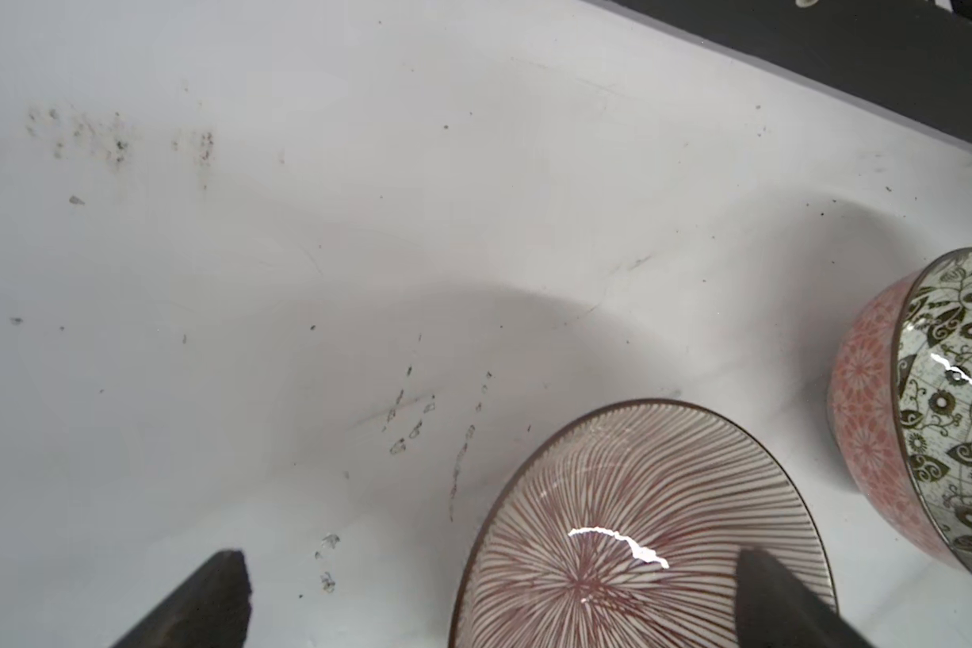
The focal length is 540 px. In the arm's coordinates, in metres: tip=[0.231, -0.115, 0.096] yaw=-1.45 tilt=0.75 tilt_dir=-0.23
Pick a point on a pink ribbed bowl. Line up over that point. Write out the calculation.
Pink ribbed bowl: pixel (604, 625)
Spot straight below the gripper: (405, 508)
Gap right in the image ≈ 0.069 m
Gap up in the image ≈ -0.039 m
Image right, in the arm's axes = (cos(yaw), sin(yaw)) = (cos(-1.45), sin(-1.45)) = (0.121, -0.993)
Image up, in the arm's axes = (-sin(yaw), cos(yaw)) = (0.993, 0.121)
Move = gap right × image right + gap up × image up = 0.069 × (0.121, -0.993) + (-0.039) × (0.993, 0.121) = (-0.030, -0.073) m
Target = tip + move = (0.231, -0.115) + (-0.030, -0.073) = (0.201, -0.188) m
Distance to move = √((-0.030)² + (-0.073)²) = 0.079 m
Lined up already (within 0.02 m)? 0.079 ≥ 0.02, so no
